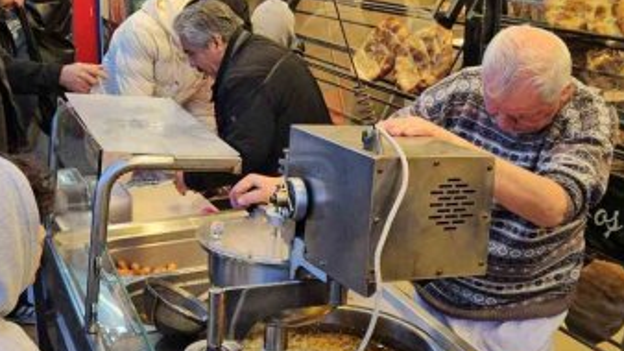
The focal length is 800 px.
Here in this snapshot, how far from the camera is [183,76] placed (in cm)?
380

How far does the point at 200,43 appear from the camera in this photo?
293 cm

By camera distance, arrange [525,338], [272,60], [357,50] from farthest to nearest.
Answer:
[357,50], [272,60], [525,338]

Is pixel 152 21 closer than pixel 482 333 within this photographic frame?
No

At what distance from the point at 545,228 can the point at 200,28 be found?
149cm

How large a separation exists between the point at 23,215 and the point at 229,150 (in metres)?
0.51

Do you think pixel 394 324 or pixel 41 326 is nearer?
pixel 394 324

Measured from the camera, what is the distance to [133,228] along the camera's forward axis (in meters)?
2.46

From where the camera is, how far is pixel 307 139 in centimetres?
130

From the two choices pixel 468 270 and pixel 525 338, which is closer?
pixel 468 270

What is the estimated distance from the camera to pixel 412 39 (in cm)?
320

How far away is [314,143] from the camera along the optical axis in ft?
4.17

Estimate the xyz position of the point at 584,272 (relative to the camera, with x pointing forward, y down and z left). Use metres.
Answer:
(2.59, 0.31, -0.88)

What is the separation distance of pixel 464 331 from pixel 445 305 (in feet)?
0.28

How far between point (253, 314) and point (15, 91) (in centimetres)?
257

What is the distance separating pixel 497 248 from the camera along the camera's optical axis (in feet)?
6.98

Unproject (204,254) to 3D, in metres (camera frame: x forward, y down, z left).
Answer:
(2.47, 0.24, 0.33)

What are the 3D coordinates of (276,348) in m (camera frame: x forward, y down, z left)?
(1.69, 0.36, 0.07)

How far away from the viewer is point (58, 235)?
2521 millimetres

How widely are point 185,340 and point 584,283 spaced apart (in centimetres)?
143

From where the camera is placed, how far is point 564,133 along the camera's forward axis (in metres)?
2.00

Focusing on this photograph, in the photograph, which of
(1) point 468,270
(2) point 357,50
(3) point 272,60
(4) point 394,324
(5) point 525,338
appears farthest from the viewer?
(2) point 357,50

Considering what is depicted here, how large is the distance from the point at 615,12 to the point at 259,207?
4.43ft
